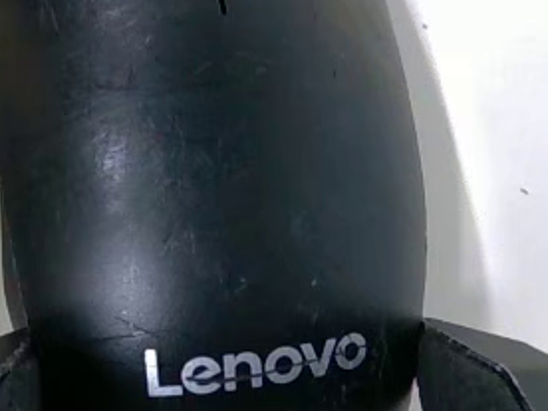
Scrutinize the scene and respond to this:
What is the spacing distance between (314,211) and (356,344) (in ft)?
0.05

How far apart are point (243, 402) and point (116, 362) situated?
0.01m

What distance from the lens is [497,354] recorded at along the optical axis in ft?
0.28

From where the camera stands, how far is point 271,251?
0.09 meters

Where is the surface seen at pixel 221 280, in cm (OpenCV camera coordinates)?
(-0.6, 0.8, 8.5)

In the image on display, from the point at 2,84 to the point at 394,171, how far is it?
0.05 meters

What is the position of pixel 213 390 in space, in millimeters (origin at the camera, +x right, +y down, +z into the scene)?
(-7, 20, 83)

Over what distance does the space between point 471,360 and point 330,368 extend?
15 millimetres

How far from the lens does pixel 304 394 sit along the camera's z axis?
8.6cm

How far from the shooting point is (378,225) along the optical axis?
3.84 inches

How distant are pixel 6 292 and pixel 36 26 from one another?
0.115ft

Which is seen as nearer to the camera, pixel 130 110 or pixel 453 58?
pixel 130 110

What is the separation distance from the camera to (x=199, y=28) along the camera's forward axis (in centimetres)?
9.4

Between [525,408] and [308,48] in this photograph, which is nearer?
[525,408]

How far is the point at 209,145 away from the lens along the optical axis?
8.9 cm

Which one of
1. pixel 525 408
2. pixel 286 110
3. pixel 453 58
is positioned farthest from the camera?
pixel 453 58

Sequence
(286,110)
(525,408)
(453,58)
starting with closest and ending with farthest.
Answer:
(525,408) → (286,110) → (453,58)

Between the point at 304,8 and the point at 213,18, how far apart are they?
13 mm

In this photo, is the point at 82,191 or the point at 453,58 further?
the point at 453,58

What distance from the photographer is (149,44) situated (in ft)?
0.30

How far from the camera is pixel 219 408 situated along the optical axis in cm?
8.3

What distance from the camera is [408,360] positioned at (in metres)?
0.10

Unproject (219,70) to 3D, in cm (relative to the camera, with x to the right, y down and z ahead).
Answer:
(-0.7, -1.5, 9.3)
